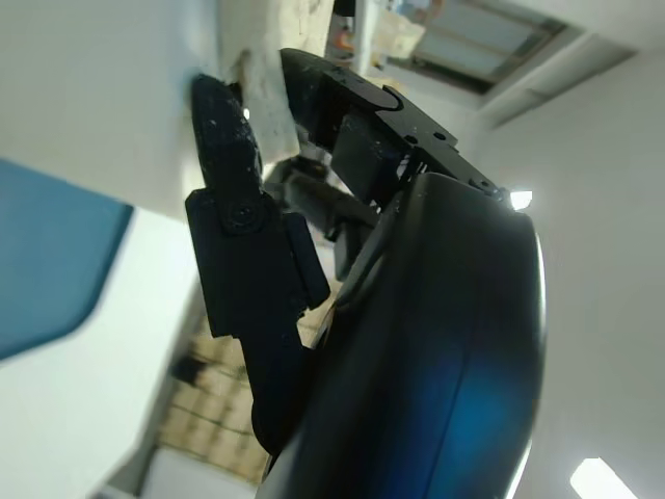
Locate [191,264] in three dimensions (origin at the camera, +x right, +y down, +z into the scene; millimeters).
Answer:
(-236, 34, 561)

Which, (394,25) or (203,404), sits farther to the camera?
(203,404)

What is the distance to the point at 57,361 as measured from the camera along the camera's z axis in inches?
12.75

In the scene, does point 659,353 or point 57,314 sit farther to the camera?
point 659,353

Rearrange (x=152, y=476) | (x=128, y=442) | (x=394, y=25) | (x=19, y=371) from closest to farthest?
(x=19, y=371)
(x=128, y=442)
(x=394, y=25)
(x=152, y=476)

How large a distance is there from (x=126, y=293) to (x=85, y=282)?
0.084m

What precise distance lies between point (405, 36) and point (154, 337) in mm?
1798

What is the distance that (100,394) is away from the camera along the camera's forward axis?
1.424ft

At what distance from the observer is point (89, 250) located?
12.00 inches

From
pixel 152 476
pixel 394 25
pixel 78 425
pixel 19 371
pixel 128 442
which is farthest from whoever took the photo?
pixel 152 476

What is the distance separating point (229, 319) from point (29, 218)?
259mm

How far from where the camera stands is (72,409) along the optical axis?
0.384 meters

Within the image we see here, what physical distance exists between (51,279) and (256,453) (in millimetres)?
3341

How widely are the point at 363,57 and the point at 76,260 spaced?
1909 mm

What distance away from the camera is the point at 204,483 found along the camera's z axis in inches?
114.31

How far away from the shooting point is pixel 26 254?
0.241 meters

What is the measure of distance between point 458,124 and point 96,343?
5127 millimetres

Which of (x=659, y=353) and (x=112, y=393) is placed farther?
(x=659, y=353)

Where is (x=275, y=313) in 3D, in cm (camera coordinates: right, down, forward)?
(-1.1, 1.6, 7.3)

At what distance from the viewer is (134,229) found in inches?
14.07

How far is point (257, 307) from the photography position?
0.241ft

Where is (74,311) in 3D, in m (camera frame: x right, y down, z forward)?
(-0.253, 0.067, 0.315)

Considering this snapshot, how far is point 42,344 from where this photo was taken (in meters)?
0.291
